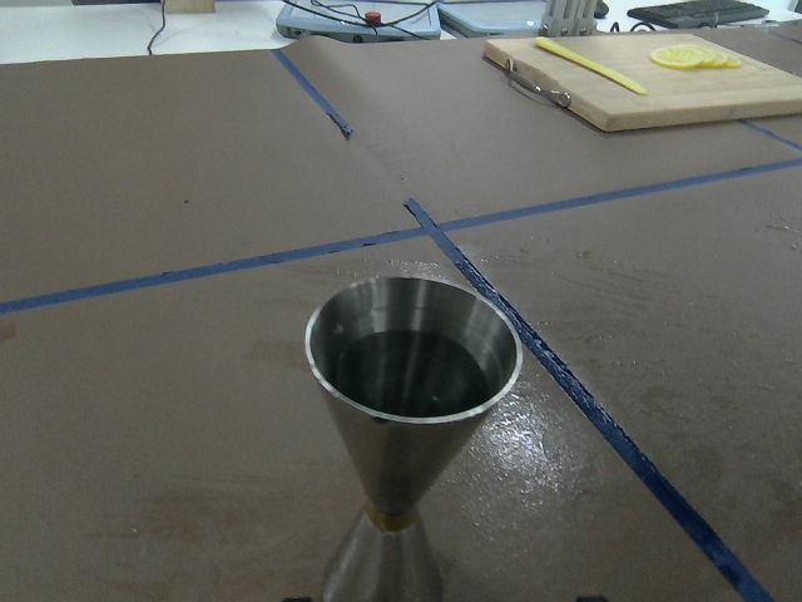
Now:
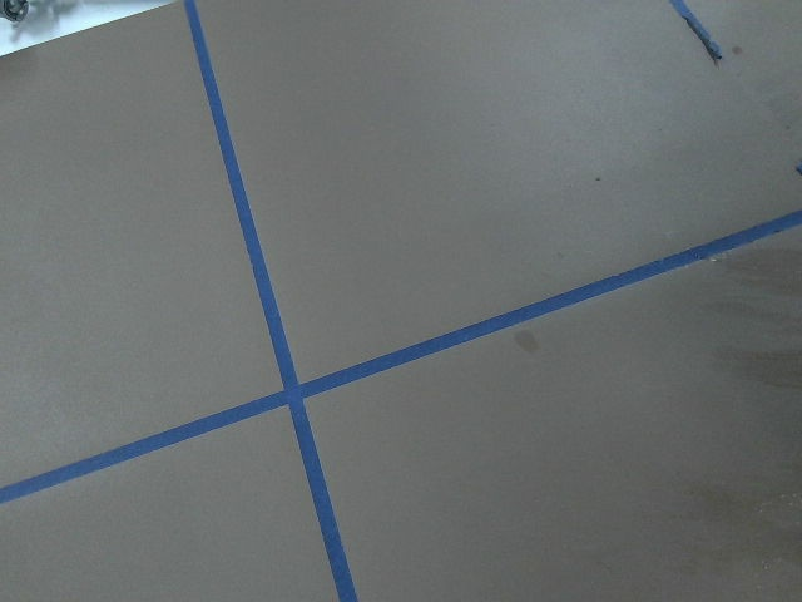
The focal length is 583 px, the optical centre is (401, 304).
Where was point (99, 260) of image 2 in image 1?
out of view
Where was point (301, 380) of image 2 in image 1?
out of view
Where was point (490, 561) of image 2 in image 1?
out of view
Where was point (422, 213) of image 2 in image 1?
out of view
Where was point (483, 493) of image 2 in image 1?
out of view
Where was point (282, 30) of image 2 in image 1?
out of view
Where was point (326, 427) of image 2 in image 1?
out of view
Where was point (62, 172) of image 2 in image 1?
out of view
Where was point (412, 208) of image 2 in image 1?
out of view
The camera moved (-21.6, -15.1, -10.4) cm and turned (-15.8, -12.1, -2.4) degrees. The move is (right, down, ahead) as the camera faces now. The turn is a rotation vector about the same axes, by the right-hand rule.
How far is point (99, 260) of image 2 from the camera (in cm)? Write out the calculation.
Match in image 1: out of view, so can't triangulate
Estimated depth ≈ 43.9 cm
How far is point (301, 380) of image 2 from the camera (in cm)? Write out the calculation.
Match in image 1: out of view, so can't triangulate
Estimated depth ≈ 39.2 cm
